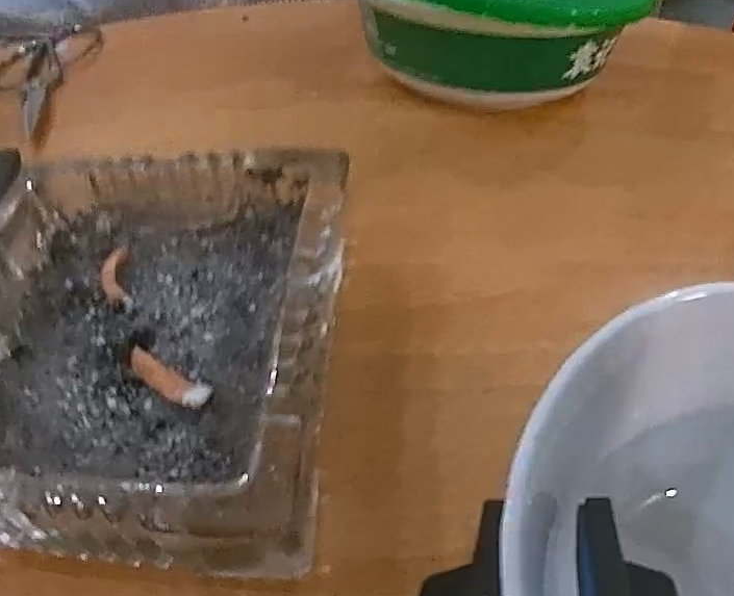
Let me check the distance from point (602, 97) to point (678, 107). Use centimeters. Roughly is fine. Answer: My estimate is 5 cm.
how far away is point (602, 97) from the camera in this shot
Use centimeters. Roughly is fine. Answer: About 34 cm.
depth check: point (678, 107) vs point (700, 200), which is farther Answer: The more distant is point (678, 107).
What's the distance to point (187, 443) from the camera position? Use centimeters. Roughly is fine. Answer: Its depth is about 19 cm.
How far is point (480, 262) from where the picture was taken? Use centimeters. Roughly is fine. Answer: The depth is 25 cm.
